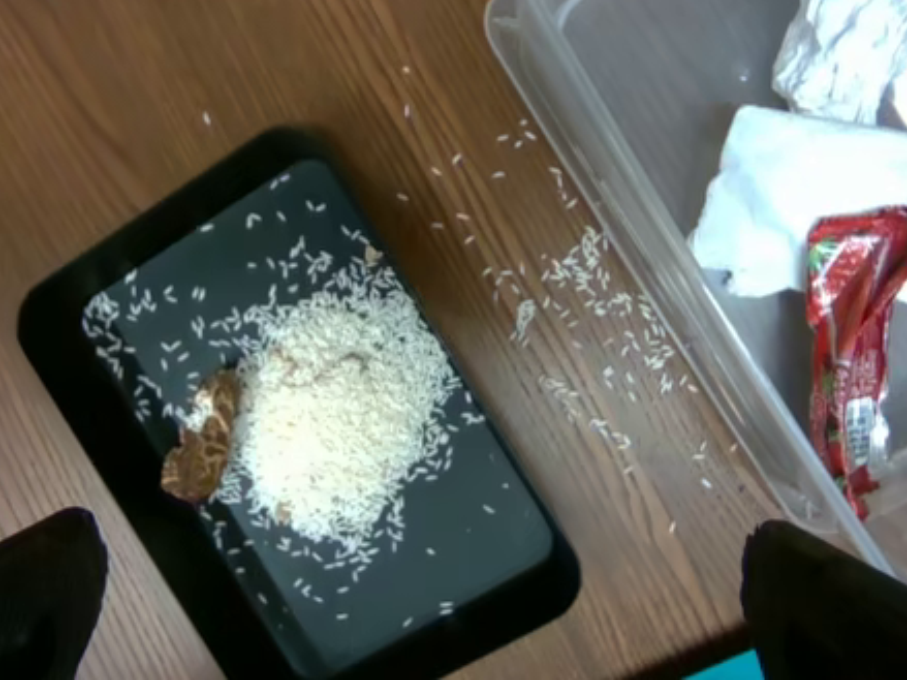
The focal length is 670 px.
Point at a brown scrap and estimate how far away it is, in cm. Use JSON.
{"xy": [205, 443], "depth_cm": 34.9}
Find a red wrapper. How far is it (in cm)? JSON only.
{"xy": [856, 340], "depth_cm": 29.5}
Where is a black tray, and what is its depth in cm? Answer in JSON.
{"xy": [476, 554], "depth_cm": 36.0}
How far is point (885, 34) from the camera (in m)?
0.30
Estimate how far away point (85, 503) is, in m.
0.38
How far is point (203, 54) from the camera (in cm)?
35.5
